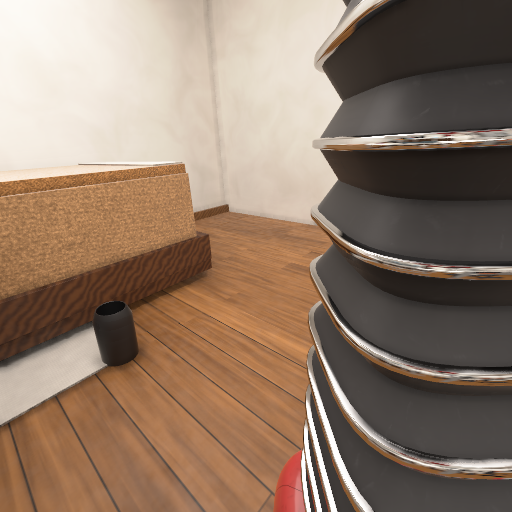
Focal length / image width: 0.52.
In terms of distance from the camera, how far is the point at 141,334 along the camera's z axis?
127.0cm

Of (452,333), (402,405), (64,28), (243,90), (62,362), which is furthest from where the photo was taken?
(243,90)

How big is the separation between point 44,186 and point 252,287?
1.077 metres

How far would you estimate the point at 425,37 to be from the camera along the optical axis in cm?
14.9

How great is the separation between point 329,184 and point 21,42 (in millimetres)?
2473

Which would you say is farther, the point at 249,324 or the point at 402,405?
the point at 249,324

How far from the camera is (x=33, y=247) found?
3.595ft

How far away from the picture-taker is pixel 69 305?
47.62 inches

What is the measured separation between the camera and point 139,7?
235.8 centimetres

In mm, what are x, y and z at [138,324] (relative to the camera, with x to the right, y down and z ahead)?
(-568, 331, 1344)

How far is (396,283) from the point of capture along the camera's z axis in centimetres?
19.5

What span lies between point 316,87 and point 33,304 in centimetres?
245.6

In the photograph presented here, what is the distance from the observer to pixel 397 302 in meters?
0.207

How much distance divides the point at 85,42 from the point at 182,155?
3.706 ft

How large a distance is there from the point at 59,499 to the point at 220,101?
332.7cm

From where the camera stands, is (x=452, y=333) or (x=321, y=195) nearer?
(x=452, y=333)

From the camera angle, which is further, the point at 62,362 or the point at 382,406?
the point at 62,362

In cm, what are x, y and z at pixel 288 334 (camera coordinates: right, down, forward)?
(14.2, 34.3, 121.6)

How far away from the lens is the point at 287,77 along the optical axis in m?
2.475

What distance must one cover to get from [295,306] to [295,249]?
820mm

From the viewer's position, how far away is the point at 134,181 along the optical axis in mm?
1334

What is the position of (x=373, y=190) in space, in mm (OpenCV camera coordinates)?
(88, -49, 209)

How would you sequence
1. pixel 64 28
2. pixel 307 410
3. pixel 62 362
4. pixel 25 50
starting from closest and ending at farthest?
1. pixel 307 410
2. pixel 62 362
3. pixel 25 50
4. pixel 64 28
